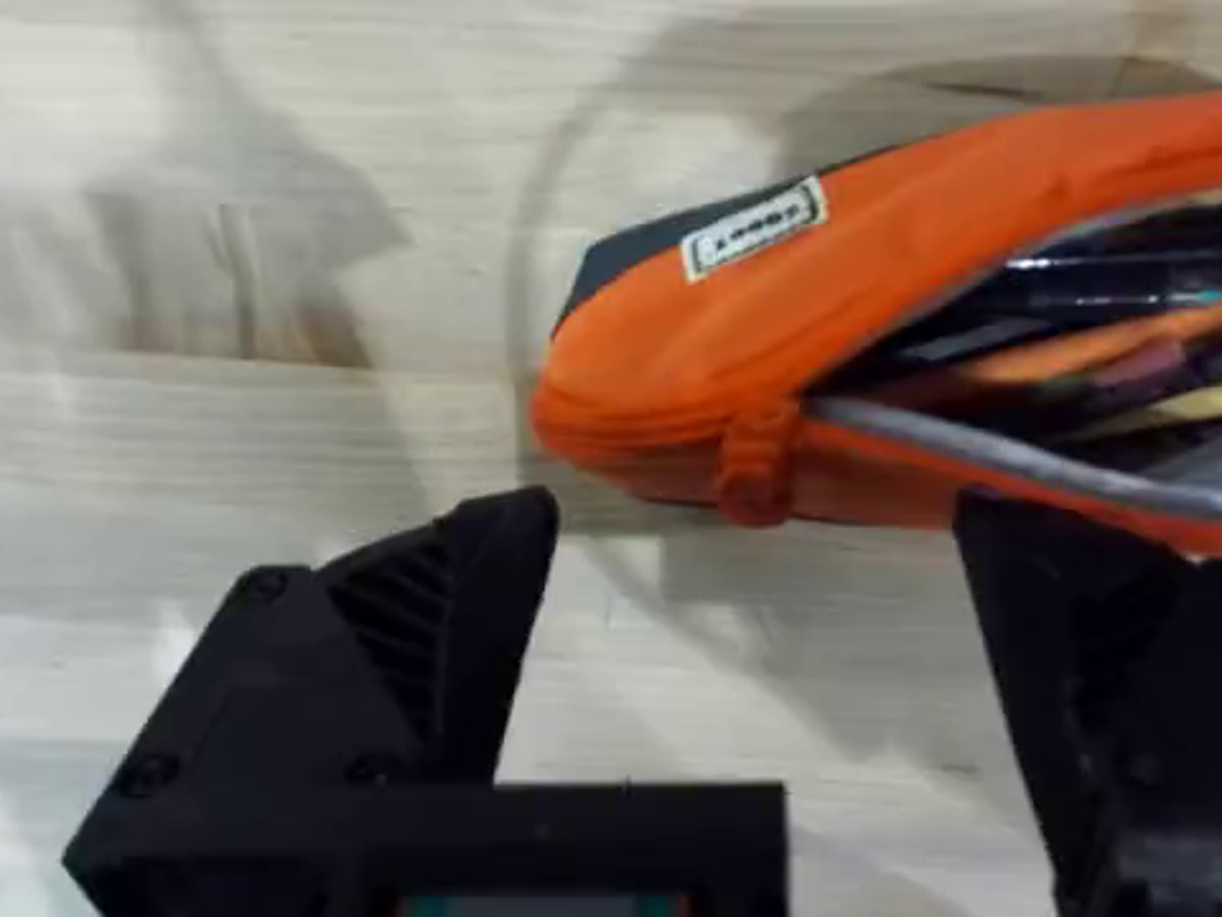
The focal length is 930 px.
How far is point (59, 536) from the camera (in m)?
0.30
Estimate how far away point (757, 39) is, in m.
0.25
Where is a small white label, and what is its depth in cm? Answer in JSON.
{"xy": [765, 225], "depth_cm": 22.2}
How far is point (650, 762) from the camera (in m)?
0.31
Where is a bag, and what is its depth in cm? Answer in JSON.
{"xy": [742, 301], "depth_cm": 19.8}
